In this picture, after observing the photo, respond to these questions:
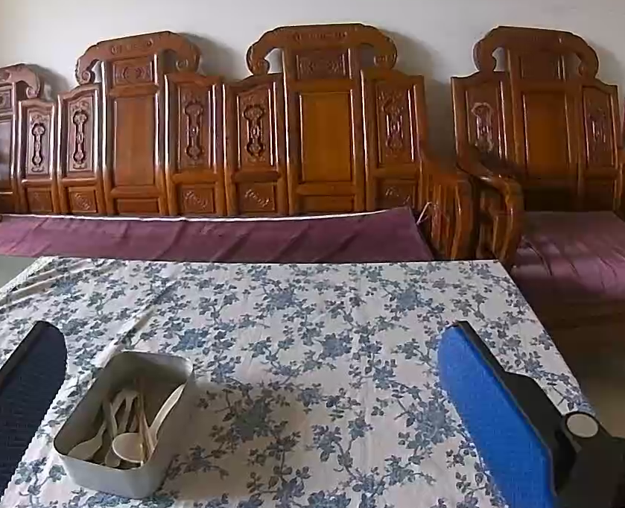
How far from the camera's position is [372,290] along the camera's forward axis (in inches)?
34.30

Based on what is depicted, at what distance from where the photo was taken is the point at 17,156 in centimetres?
164.2

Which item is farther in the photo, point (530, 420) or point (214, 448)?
point (214, 448)

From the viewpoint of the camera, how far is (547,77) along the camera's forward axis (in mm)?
1427

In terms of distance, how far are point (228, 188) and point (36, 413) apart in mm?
1548

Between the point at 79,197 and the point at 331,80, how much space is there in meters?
1.075

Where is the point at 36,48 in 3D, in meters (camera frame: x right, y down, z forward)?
(-1.160, -0.858, 1.543)

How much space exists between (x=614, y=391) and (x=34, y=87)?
2324 millimetres

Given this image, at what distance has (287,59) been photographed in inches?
58.76

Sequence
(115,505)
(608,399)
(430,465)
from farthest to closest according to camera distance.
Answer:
(608,399)
(430,465)
(115,505)

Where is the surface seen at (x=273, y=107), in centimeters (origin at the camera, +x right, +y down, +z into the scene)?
(-12.9, -50.7, 153.4)

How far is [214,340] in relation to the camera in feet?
2.380

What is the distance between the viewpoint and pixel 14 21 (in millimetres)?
1496

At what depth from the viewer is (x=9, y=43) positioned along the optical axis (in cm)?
153.3

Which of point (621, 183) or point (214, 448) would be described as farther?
point (621, 183)

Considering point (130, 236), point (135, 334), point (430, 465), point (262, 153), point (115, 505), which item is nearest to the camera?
point (115, 505)

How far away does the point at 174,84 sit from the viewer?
5.037ft

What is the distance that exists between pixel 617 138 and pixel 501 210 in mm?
825

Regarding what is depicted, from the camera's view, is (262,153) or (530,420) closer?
(530,420)

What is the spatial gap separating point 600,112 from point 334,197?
108.5cm

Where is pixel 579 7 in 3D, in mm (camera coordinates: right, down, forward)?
(1066, -886, 1352)

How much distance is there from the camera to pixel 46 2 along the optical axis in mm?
1464

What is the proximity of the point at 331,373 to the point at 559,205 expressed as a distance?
50.22 inches
